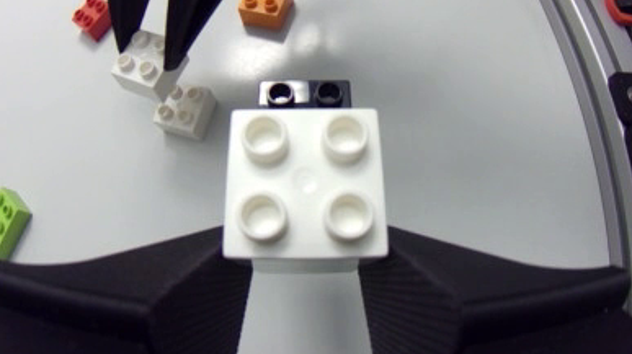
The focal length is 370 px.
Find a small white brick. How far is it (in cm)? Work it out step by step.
Location: (180, 115)
Opposite edges: (176, 133), (192, 87)
Apparent span = sqrt((192 - 176)**2 + (133 - 87)**2) = 49 px
Physical span ~ 3.2 cm
Distance = focal length * physical span / apparent span = 370 * 3.2 / 49 = 24.2 cm
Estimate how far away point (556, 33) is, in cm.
25.2
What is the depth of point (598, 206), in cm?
20.3
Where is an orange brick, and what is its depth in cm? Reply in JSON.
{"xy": [267, 0], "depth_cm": 25.6}
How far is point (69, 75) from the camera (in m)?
0.273
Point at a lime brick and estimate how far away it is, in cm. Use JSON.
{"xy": [5, 219], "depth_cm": 21.0}
